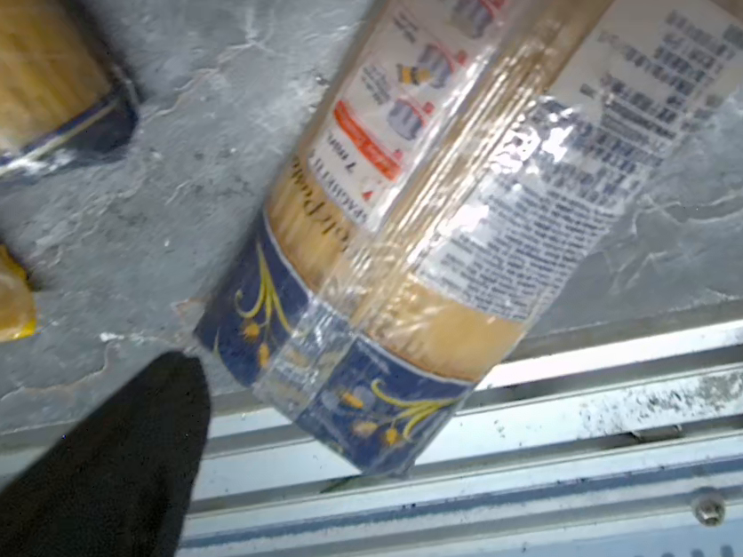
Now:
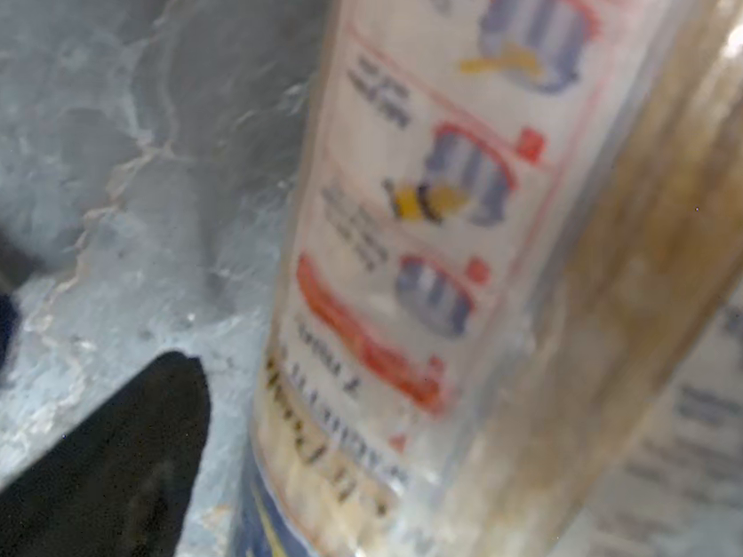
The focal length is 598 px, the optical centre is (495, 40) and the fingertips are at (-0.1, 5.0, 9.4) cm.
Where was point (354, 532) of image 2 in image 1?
[326, 253]
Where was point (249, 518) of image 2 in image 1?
[246, 265]
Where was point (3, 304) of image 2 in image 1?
[132, 110]
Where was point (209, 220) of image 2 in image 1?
[268, 90]
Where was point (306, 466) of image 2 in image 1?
[307, 217]
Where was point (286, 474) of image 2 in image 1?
[291, 225]
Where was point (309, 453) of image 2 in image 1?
[311, 208]
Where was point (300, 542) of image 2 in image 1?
[287, 268]
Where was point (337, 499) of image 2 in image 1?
[321, 234]
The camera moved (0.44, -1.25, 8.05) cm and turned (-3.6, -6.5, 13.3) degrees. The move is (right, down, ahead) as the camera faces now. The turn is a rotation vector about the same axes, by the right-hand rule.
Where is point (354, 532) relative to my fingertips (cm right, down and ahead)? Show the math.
In image 1: (326, 253)
Lens distortion: small
With the camera's turn undone = (326, 253) rotated by (3.6, 6.5, -13.3) degrees = (446, 232)
Disparity in y = 232 - 532 = -300 px
Pixels from centre = 232 - 40 = 192 px
Depth = (focal length · move down - pixels from centre · move ahead) / disparity = (598 · (-1.25) - 192 · 8.05) / (-300) = (-747.5 - 1545.6) / (-300) = -2293.1 / (-300) = 7.6 cm
Right of the camera ≈ -1.8 cm
Down from the camera ≈ 5.8 cm
Offset = (right, down, depth) - fingertips = (-1.8, 5.8, 7.6) - (-0.1, 5.0, 9.4) = (-1.7, 0.8, -1.8) cm
Would the fingertips close on that exact spot? yes
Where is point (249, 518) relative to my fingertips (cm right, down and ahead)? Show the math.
In image 1: (246, 265)
Lens distortion: small
With the camera's turn undone = (246, 265) rotated by (3.6, 6.5, -13.3) degrees = (376, 257)
Disparity in y = 257 - 518 = -261 px
Pixels from centre = 257 - 40 = 217 px
Depth = (focal length · move down - pixels from centre · move ahead) / disparity = (598 · (-1.25) - 217 · 8.05) / (-261) = (-747.5 - 1746.85) / (-261) = -2494.35 / (-261) = 9.6 cm
Right of the camera ≈ -3.9 cm
Down from the camera ≈ 7.2 cm
Offset = (right, down, depth) - fingertips = (-3.9, 7.2, 9.6) - (-0.1, 5.0, 9.4) = (-3.8, 2.2, 0.2) cm
Would the fingertips close on that exact spot? no
